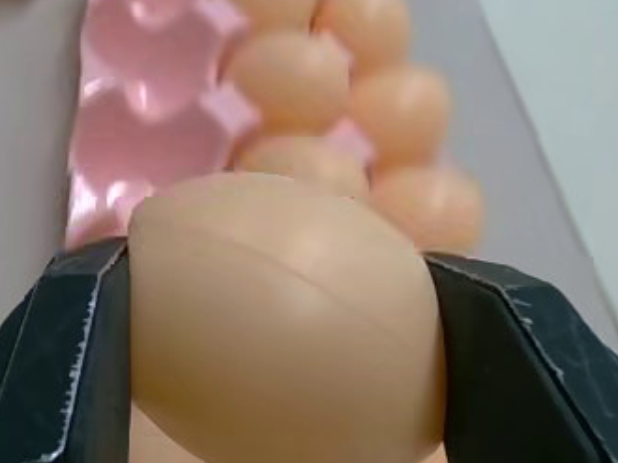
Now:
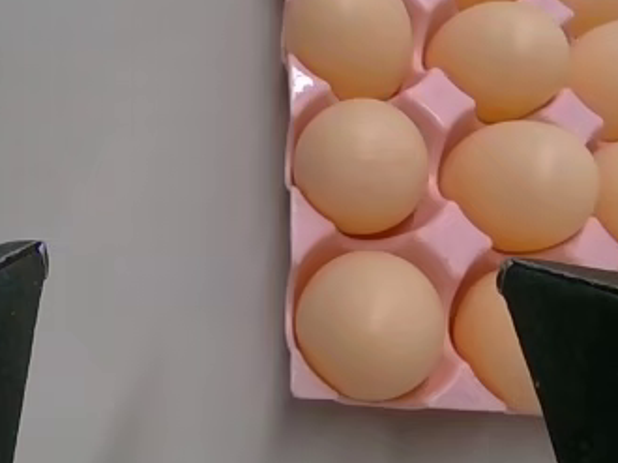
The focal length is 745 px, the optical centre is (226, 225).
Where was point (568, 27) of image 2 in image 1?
[370, 168]
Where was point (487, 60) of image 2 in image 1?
hidden
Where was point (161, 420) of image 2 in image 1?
out of view
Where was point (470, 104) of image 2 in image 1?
hidden
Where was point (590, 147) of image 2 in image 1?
hidden
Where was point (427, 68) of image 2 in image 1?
hidden
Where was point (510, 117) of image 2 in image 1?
hidden
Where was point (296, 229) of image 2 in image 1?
hidden
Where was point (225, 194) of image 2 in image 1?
out of view
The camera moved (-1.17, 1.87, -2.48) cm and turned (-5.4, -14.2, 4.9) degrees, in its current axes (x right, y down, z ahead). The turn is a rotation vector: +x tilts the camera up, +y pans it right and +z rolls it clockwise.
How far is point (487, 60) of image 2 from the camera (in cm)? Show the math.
Same point in image 1: hidden, so can't triangulate
Estimated depth ≈ 22.6 cm
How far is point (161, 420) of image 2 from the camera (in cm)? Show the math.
Same point in image 1: out of view, so can't triangulate
Estimated depth ≈ 20.2 cm
